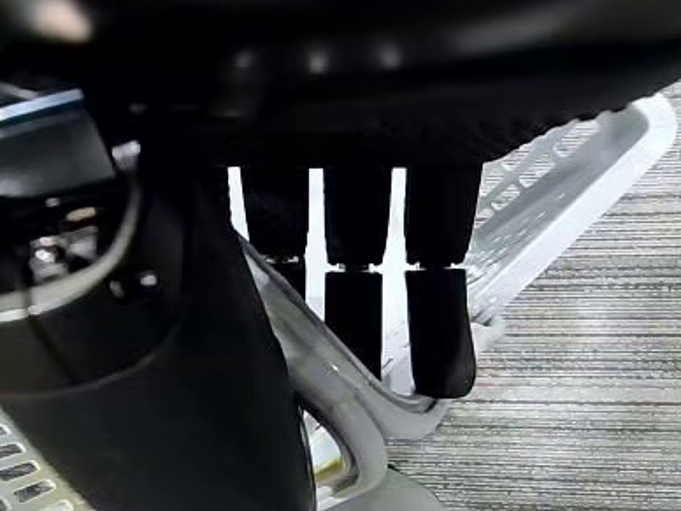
depth of the point at column 171, row 353
Roughly is fine. Write numbers in words. Answer: six centimetres
depth of the point at column 648, row 490
Roughly is fine. Write numbers in words. Answer: fifty centimetres
depth of the point at column 680, row 399
Roughly is fine. Write numbers in words. Answer: fifty-one centimetres
depth of the point at column 623, row 281
Roughly is fine. Write numbers in words. Answer: fifty-five centimetres
